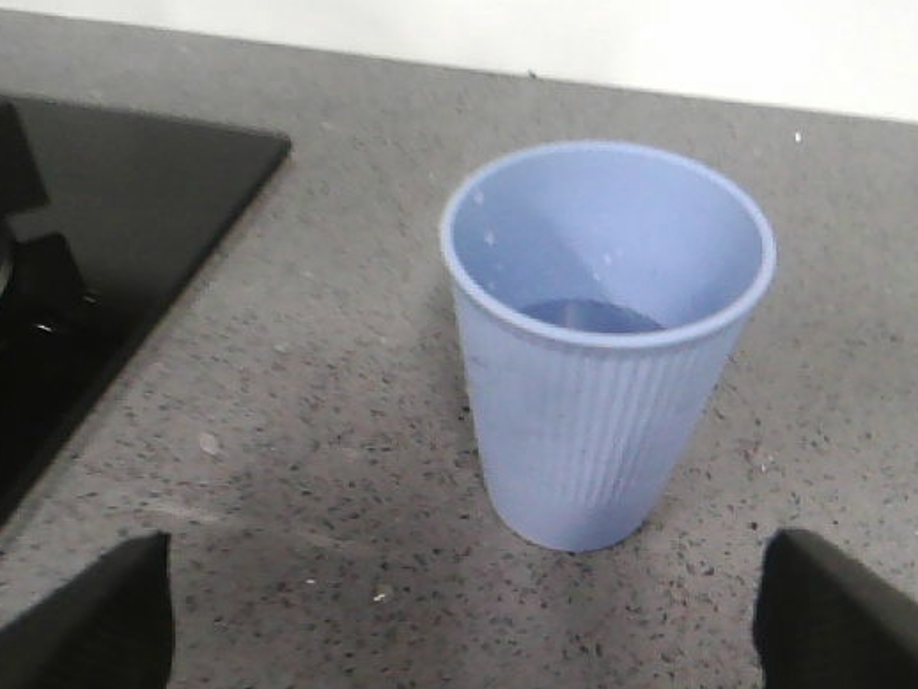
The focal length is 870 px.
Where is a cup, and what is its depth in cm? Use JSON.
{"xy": [603, 346], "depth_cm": 18.8}
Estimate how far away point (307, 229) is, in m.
0.39
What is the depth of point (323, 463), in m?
0.30
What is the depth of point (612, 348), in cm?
18.8
